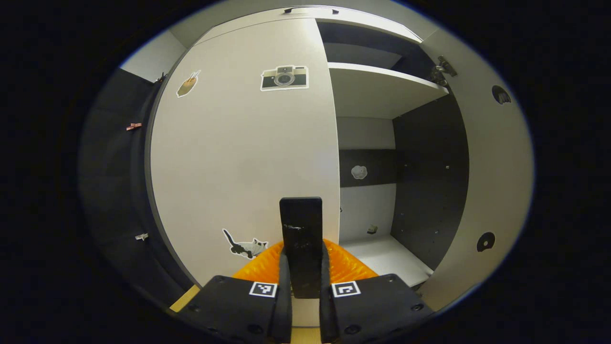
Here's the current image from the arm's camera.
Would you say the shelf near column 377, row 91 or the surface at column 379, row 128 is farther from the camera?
Farther: the surface at column 379, row 128

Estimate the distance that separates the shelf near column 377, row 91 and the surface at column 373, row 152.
The distance is about 9.3 in.

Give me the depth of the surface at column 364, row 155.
The surface at column 364, row 155 sits about 16.6 in away.

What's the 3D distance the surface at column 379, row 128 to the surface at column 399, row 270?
Close to 17.7 in.

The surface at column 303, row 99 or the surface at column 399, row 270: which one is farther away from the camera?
The surface at column 399, row 270 is farther.

